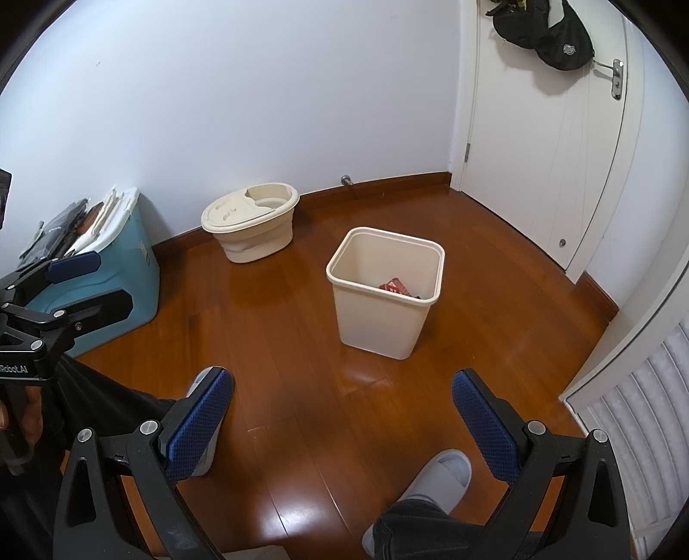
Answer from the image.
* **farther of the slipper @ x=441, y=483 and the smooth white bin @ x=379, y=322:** The smooth white bin
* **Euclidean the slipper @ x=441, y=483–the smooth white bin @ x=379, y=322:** 38.5 centimeters
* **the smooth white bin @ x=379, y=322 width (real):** 20.9 centimeters
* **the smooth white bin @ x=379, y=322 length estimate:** 30.8 centimeters
